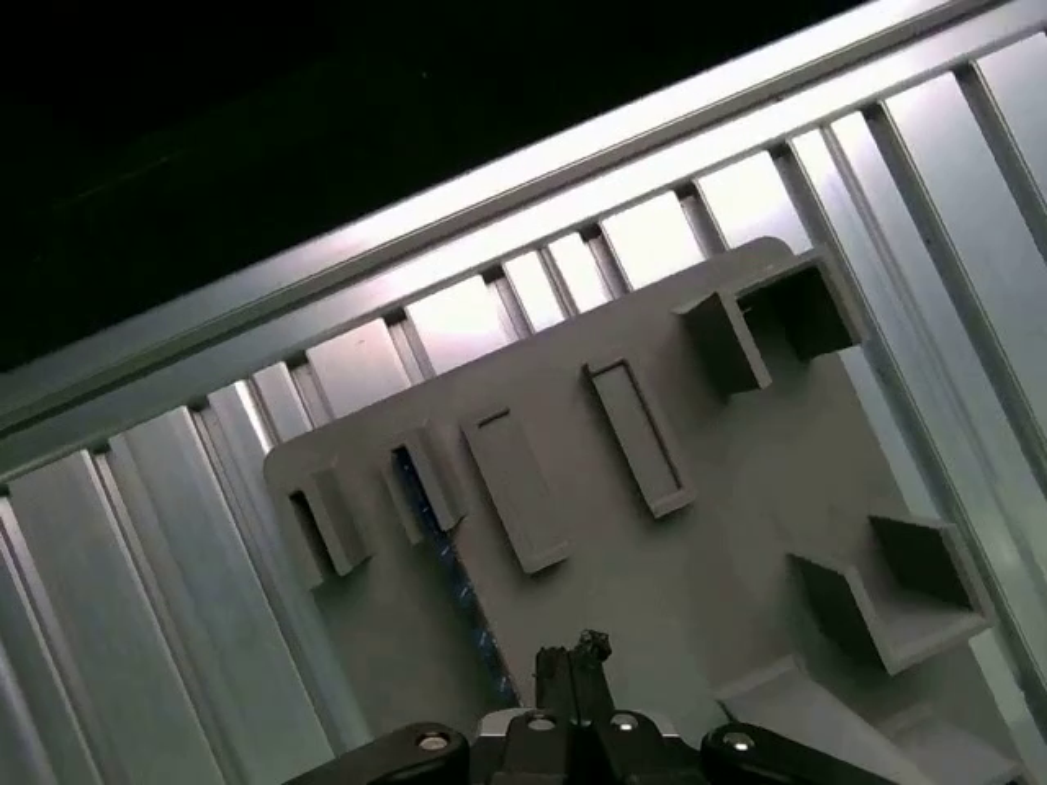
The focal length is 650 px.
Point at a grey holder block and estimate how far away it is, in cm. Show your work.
Location: (892, 614)
Opposite edges: (820, 624), (968, 556)
Apparent span = √((968 − 820)² + (624 − 556)²) = 163 px
Actual span ≈ 5.2 cm
Depth = focal length × actual span ÷ apparent span = 650 × 5.2 ÷ 163 = 20.7 cm
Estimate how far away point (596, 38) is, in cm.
95.0
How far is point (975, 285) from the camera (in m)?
0.243
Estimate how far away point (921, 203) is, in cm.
24.5
